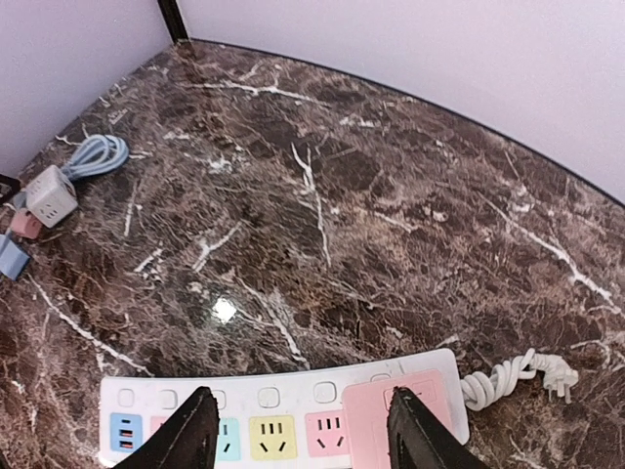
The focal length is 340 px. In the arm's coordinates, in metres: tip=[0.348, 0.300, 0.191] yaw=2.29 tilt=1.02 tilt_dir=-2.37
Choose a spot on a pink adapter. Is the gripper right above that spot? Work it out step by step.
Pink adapter: pixel (365, 401)
Going straight down, the gripper lands at: (323, 417)
Error right in the picture ~ 0.026 m
Error up in the picture ~ 0.007 m
Picture right, in the arm's axes = (cos(yaw), sin(yaw)) = (cos(2.29), sin(2.29)) = (-0.659, 0.752)
Picture up, in the arm's axes = (-sin(yaw), cos(yaw)) = (-0.752, -0.659)
Move = error right * picture right + error up * picture up = 0.026 * (-0.659, 0.752) + 0.007 * (-0.752, -0.659) = (-0.022, 0.015) m
New position = tip + move = (0.348, 0.300) + (-0.022, 0.015) = (0.326, 0.315) m
Distance to move = sqrt((-0.022)**2 + 0.015**2) = 0.027 m
Lined up (within 0.02 m)? 0.027 >= 0.02, so no
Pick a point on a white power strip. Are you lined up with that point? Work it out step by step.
White power strip: pixel (285, 401)
Going straight down, the gripper lands at: (323, 417)
Error right in the picture ~ -0.028 m
Error up in the picture ~ 0.012 m
Picture right, in the arm's axes = (cos(yaw), sin(yaw)) = (cos(2.29), sin(2.29)) = (-0.659, 0.752)
Picture up, in the arm's axes = (-sin(yaw), cos(yaw)) = (-0.752, -0.659)
Move = error right * picture right + error up * picture up = -0.028 * (-0.659, 0.752) + 0.012 * (-0.752, -0.659) = (0.009, -0.029) m
New position = tip + move = (0.348, 0.300) + (0.009, -0.029) = (0.357, 0.271) m
Distance to move = sqrt(0.009**2 + (-0.029)**2) = 0.030 m
Lined up (within 0.02 m)? 0.030 >= 0.02, so no
